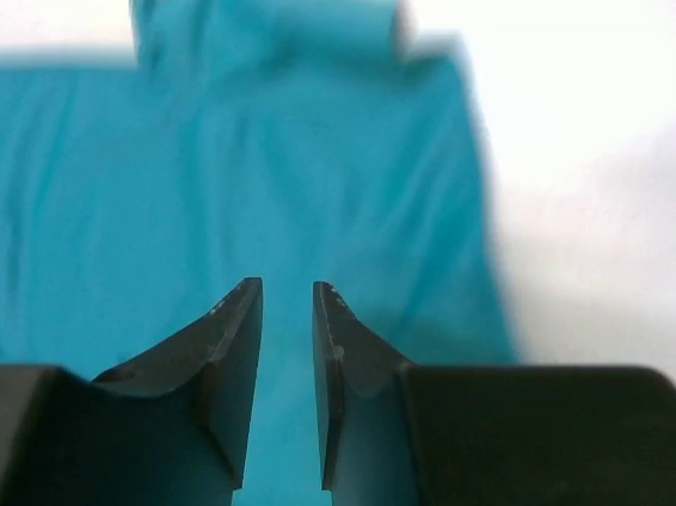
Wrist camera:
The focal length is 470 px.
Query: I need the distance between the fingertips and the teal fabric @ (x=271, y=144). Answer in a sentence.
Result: That's about 11.4 cm.
